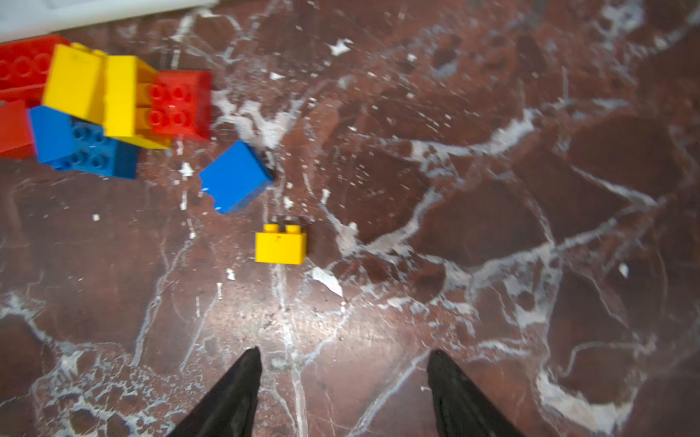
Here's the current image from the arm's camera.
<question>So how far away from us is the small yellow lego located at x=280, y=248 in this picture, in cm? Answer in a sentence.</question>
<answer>In this image, the depth of the small yellow lego located at x=280, y=248 is roughly 16.9 centimetres.</answer>
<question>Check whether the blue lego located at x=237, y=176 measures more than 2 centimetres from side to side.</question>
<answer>yes</answer>
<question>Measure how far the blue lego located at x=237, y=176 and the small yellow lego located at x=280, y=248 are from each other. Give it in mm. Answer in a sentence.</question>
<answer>The estimated distance from the small yellow lego located at x=280, y=248 to the blue lego located at x=237, y=176 is 55 millimetres.</answer>
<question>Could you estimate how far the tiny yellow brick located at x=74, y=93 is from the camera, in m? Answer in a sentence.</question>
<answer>The tiny yellow brick located at x=74, y=93 lies at roughly 0.161 metres from the camera.</answer>
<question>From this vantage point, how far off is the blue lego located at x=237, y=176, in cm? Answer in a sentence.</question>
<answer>The camera is separated from the blue lego located at x=237, y=176 by 17.0 centimetres.</answer>
